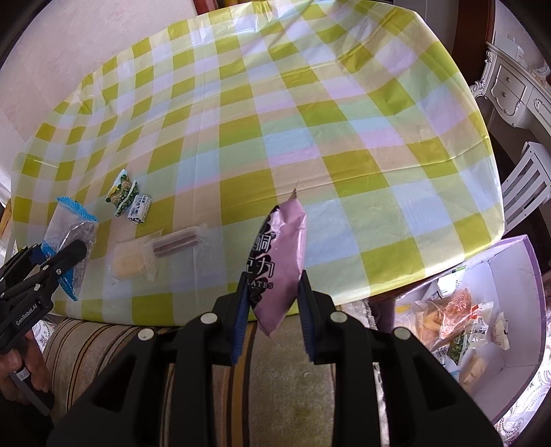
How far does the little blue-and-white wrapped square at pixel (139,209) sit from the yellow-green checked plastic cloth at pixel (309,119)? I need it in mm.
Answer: 237 mm.
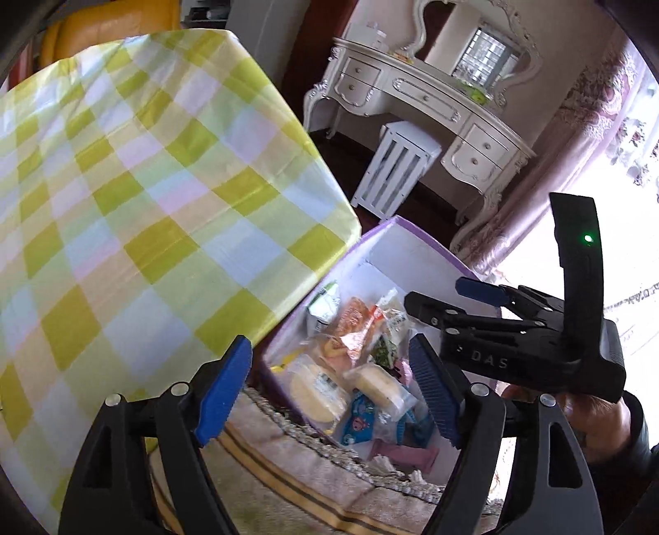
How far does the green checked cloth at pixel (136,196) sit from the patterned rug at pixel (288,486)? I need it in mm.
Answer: 289 mm.
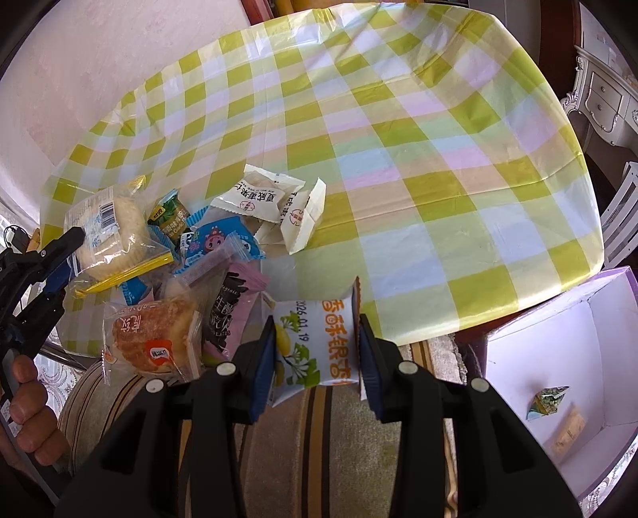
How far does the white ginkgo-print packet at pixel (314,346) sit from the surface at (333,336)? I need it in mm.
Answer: 9 mm.
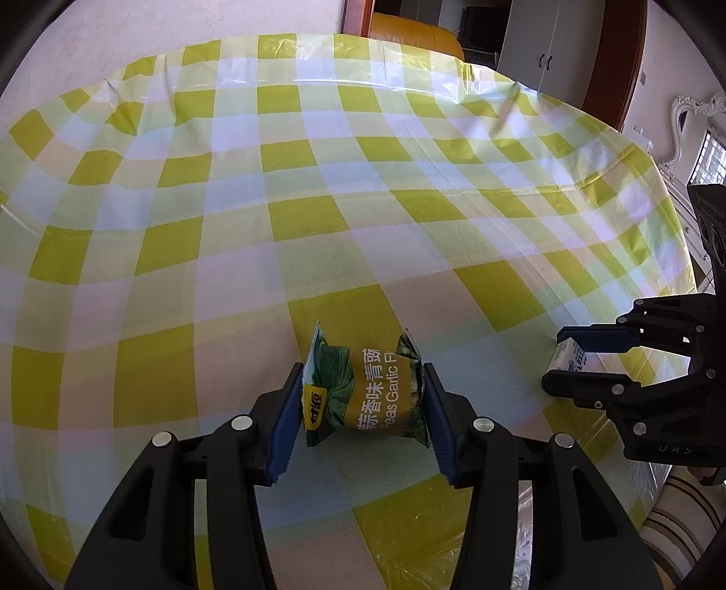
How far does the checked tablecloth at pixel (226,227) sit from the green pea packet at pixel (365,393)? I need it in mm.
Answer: 166 mm.
